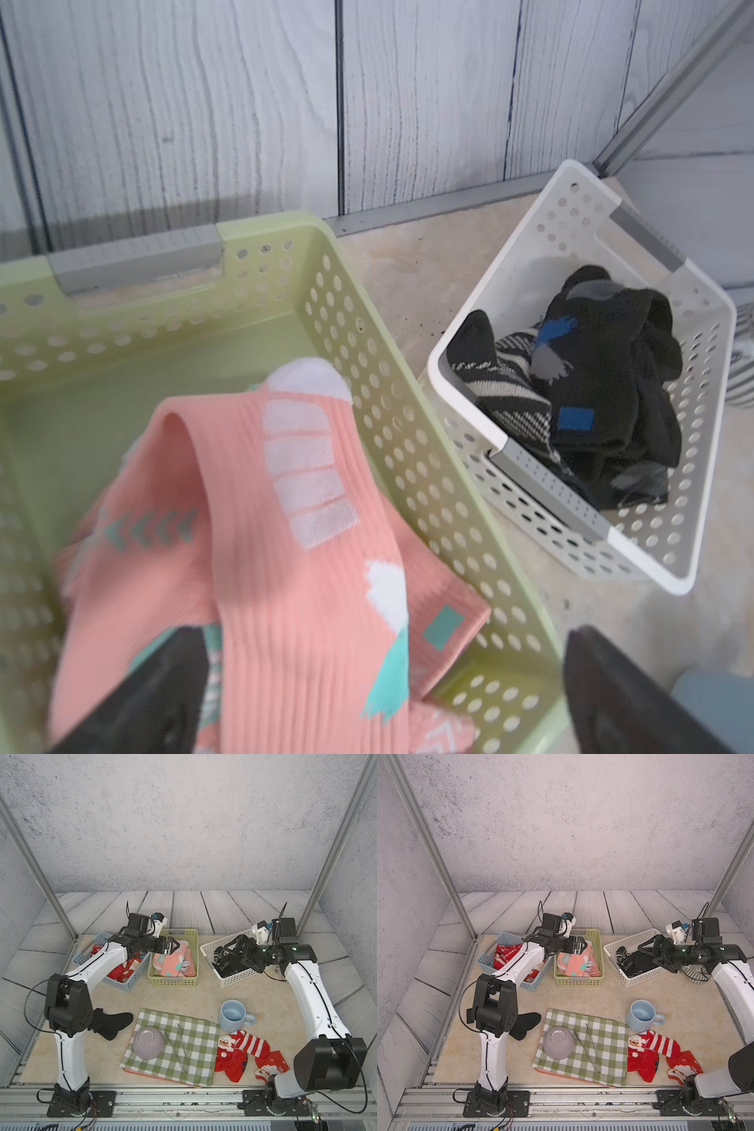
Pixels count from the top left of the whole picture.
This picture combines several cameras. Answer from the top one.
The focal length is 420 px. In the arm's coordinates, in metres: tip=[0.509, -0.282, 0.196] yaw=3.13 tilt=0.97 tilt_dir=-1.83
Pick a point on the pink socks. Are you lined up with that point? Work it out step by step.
Pink socks: pixel (277, 522)
Spot straight below the gripper: (298, 631)
Gap right in the picture ≈ -0.013 m
Gap up in the picture ≈ 0.038 m
Picture right, in the arm's axes = (cos(yaw), sin(yaw)) = (cos(3.13), sin(3.13)) = (-1.000, 0.012)
Picture up, in the arm's axes = (-sin(yaw), cos(yaw)) = (-0.012, -1.000)
Move = gap right * picture right + gap up * picture up = -0.013 * (-1.000, 0.012) + 0.038 * (-0.012, -1.000) = (0.013, -0.038) m
Target = tip + move = (0.509, -0.282) + (0.013, -0.038) = (0.522, -0.320) m
Length of the move = sqrt(0.013^2 + (-0.038)^2) = 0.040 m
Lined up (within 0.02 m)? 0.040 >= 0.02, so no
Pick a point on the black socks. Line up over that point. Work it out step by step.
Black socks: pixel (602, 392)
Spot straight below the gripper: (298, 631)
Gap right in the picture ≈ 0.195 m
Gap up in the picture ≈ 0.133 m
Picture right, in the arm's axes = (cos(yaw), sin(yaw)) = (cos(3.13), sin(3.13)) = (-1.000, 0.012)
Picture up, in the arm's axes = (-sin(yaw), cos(yaw)) = (-0.012, -1.000)
Move = gap right * picture right + gap up * picture up = 0.195 * (-1.000, 0.012) + 0.133 * (-0.012, -1.000) = (-0.197, -0.131) m
Target = tip + move = (0.509, -0.282) + (-0.197, -0.131) = (0.312, -0.413) m
Length of the move = sqrt((-0.197)^2 + (-0.131)^2) = 0.237 m
Lined up before the move (within 0.02 m)? 0.237 >= 0.02, so no
